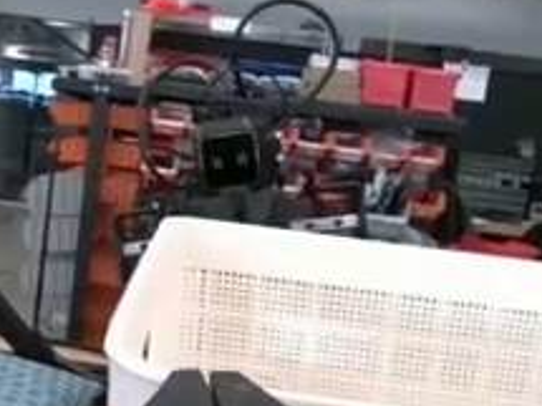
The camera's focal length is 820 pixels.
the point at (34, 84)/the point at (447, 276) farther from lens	the point at (34, 84)
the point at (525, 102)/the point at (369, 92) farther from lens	the point at (525, 102)
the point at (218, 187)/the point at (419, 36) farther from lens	the point at (419, 36)
